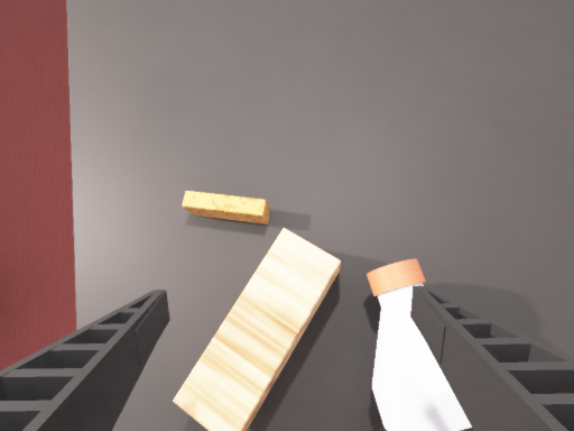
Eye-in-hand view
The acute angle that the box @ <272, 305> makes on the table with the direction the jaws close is 57 deg.
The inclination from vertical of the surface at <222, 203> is 89 deg.
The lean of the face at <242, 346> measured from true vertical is 90 deg.
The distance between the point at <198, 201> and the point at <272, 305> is 0.094 m.
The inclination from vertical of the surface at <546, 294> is 90 deg.
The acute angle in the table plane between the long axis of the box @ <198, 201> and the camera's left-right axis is 9 deg.
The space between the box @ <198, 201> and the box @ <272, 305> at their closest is 0.022 m.
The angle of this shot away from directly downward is 20 deg.
